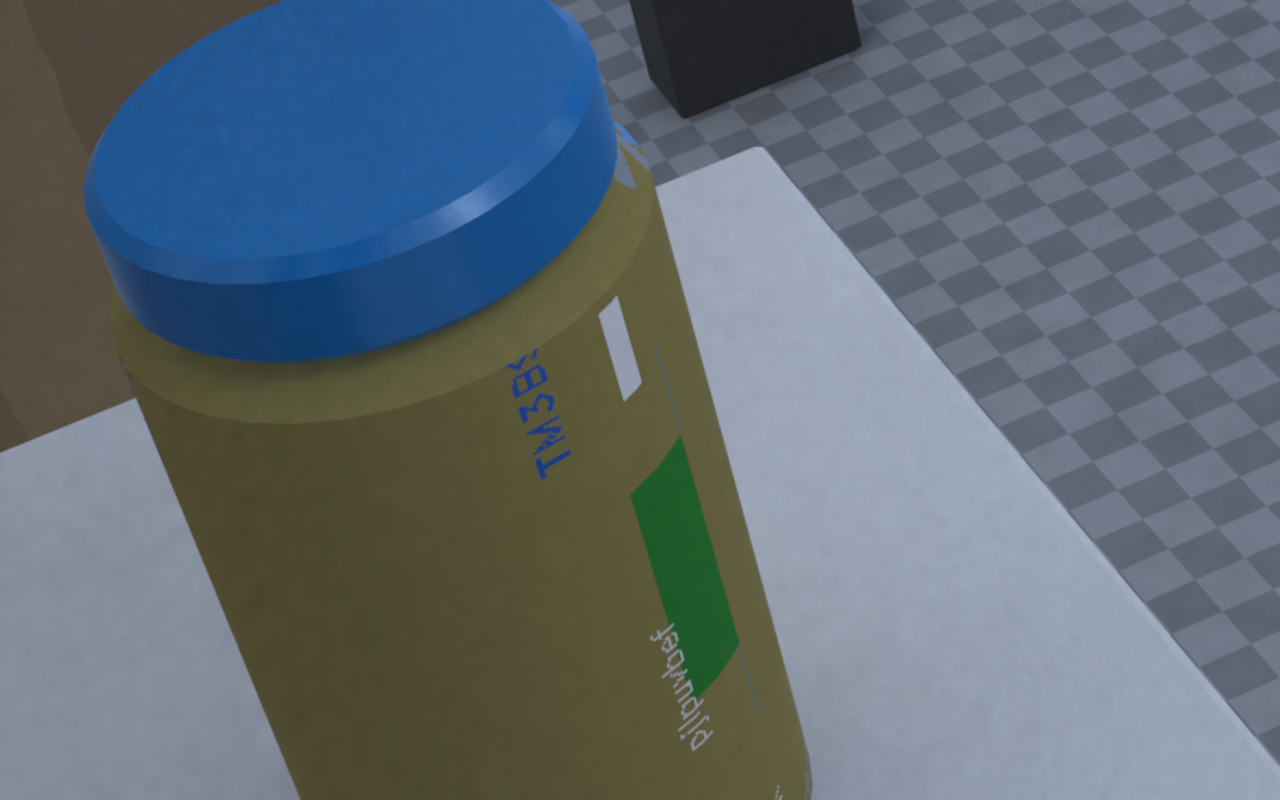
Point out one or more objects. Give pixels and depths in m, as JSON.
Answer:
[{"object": "jar", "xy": [440, 410], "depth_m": 0.365}]

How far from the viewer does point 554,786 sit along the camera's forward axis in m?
0.401

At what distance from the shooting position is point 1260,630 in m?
1.780

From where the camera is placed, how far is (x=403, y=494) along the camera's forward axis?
14.60 inches

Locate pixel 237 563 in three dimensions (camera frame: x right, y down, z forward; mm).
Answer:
(-49, 20, 389)

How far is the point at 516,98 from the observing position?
1.218 feet

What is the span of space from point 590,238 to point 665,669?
0.059 metres

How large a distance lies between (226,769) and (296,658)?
0.094 meters

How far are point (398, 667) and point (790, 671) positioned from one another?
99 millimetres

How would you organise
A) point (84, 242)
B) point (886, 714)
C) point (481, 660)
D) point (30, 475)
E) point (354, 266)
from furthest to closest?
point (84, 242) > point (30, 475) > point (886, 714) > point (481, 660) > point (354, 266)

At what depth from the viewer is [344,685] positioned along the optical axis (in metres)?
0.393

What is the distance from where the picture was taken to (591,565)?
0.385 m

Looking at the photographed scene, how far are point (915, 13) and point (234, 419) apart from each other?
203.8 centimetres

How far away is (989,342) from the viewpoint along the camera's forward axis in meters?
2.040

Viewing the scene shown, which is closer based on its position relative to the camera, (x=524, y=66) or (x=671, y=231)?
(x=524, y=66)

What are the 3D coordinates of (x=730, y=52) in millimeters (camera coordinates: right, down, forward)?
(65, -250, 2307)

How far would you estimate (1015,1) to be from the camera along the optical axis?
2352 millimetres

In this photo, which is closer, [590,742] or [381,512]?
[381,512]
